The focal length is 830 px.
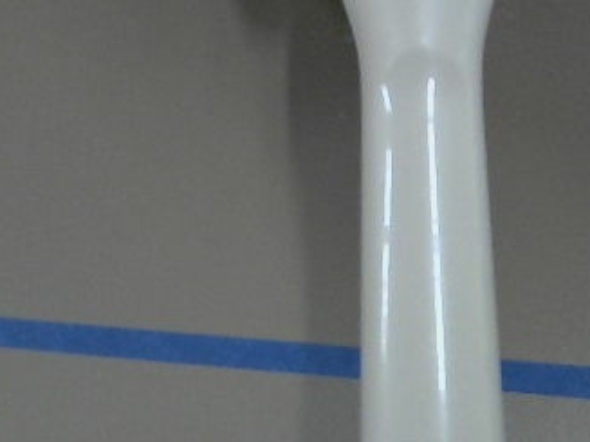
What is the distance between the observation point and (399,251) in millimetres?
146

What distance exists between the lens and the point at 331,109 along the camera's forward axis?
0.802ft

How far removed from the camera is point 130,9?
0.823ft

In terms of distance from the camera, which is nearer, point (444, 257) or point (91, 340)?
point (444, 257)

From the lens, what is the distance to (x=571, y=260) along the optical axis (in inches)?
9.39

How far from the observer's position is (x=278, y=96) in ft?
0.809

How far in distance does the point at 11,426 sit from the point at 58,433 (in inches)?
0.63

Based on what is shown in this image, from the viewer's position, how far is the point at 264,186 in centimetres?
25.3

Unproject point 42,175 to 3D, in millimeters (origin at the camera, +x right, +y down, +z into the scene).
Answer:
(-78, -14, 267)

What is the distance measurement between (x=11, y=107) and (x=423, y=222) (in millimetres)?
166

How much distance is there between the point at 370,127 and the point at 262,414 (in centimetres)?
14.1

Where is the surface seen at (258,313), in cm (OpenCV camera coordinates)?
(-1.1, 2.8, 26.1)

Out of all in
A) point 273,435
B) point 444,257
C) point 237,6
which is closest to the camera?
point 444,257

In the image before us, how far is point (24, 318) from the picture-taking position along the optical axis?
0.909 feet

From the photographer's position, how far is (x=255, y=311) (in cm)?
26.1

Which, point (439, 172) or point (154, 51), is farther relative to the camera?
point (154, 51)

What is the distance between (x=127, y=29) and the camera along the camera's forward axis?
9.93 inches

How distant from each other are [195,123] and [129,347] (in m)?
0.075

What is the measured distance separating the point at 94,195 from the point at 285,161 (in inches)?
2.43

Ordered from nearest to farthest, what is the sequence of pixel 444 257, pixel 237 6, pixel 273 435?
pixel 444 257
pixel 237 6
pixel 273 435

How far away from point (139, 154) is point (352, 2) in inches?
4.70

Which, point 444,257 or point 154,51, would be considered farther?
point 154,51

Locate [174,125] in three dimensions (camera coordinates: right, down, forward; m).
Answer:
(-0.037, -0.029, 0.255)
